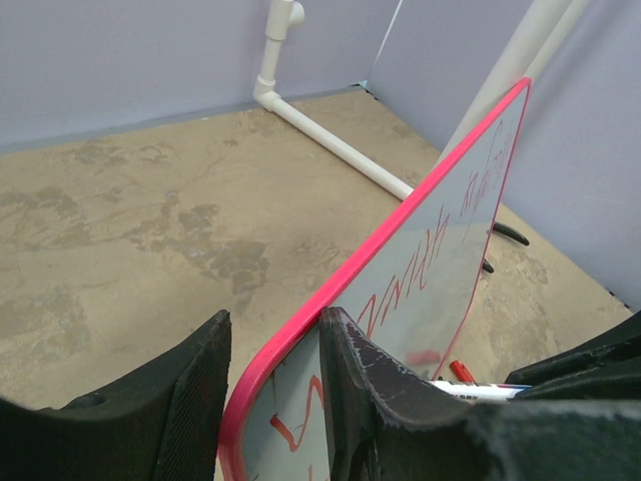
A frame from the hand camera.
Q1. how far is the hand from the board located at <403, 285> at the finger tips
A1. Approx. 10.4 centimetres.

